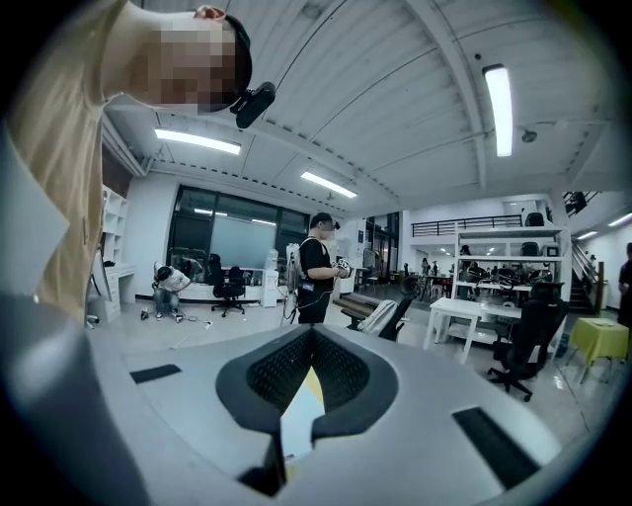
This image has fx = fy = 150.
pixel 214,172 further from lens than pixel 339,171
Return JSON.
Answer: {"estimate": true}
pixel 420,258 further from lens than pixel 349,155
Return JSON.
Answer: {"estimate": true}
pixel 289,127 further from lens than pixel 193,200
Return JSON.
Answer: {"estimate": false}
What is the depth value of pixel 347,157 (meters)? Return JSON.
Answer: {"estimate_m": 2.28}
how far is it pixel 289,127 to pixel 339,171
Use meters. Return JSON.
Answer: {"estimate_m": 1.08}
